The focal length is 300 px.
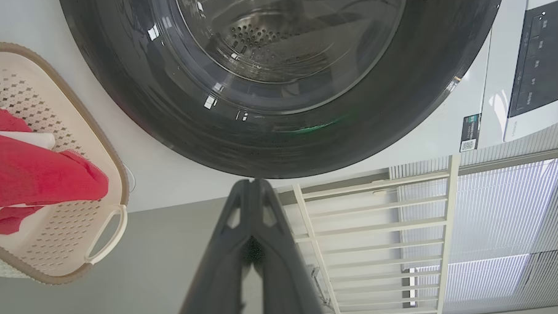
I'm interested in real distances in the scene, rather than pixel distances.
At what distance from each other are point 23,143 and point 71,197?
92 mm

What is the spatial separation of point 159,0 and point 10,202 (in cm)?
31.5

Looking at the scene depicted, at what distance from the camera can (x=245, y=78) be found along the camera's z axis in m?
0.441

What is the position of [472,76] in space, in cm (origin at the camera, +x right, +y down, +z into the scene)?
(25.5, -10.7, 40.9)

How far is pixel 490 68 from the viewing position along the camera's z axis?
15.92 inches

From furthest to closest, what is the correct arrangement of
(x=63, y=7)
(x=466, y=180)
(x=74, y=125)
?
(x=466, y=180) → (x=74, y=125) → (x=63, y=7)

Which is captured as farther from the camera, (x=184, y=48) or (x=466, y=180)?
(x=466, y=180)

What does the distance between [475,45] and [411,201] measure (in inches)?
55.41

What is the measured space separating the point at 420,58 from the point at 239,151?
260 millimetres

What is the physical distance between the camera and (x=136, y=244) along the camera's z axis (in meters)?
0.686

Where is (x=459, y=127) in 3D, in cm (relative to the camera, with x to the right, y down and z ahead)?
(26.4, -4.3, 46.0)

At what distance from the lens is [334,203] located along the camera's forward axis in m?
1.671

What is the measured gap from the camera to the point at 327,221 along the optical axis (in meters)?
1.743

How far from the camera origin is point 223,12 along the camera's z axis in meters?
0.399

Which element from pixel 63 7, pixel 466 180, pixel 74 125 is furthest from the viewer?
pixel 466 180

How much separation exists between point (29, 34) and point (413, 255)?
2.057m

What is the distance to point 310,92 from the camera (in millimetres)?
423

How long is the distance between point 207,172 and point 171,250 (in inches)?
16.74

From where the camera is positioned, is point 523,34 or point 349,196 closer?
point 523,34

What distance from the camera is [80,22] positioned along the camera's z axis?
1.062 ft

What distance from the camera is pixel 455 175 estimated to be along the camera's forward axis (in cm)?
154.0

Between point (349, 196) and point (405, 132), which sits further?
point (349, 196)

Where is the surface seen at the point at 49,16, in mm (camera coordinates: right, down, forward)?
(-300, -183, 349)
